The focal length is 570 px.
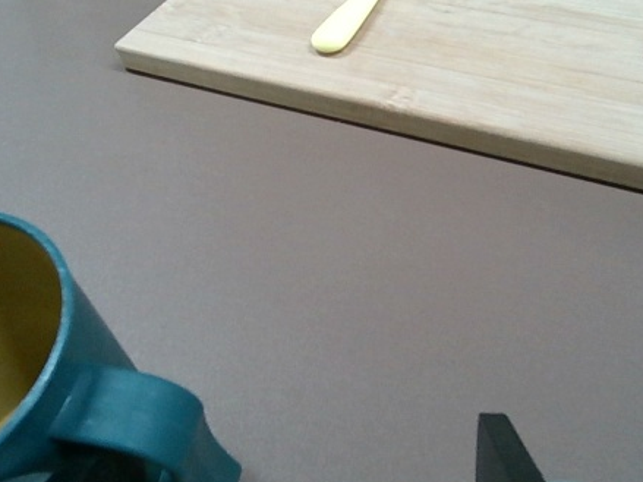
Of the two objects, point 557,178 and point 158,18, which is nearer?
point 557,178

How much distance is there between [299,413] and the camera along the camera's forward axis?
8.31 inches

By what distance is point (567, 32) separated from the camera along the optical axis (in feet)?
1.06

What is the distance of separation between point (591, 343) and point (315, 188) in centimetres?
14.3

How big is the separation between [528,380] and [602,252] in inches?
2.92

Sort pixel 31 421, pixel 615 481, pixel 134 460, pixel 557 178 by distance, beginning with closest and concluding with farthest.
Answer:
pixel 31 421
pixel 134 460
pixel 615 481
pixel 557 178

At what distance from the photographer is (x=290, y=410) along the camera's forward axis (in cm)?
21.2

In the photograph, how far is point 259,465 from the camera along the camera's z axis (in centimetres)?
20.1

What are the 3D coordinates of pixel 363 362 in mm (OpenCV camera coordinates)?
(17, 47, 221)

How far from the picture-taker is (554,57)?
1.017 ft

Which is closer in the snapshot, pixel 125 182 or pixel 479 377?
pixel 479 377

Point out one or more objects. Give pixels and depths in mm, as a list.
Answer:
- handle (154, 434): 125 mm

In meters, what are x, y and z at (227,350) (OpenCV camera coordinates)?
(-0.037, 0.044, 0.230)

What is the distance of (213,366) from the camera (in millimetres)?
226

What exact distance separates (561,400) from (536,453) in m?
0.02

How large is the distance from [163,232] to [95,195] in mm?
48

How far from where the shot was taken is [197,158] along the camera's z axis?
0.30 metres

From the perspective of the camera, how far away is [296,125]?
0.32 m
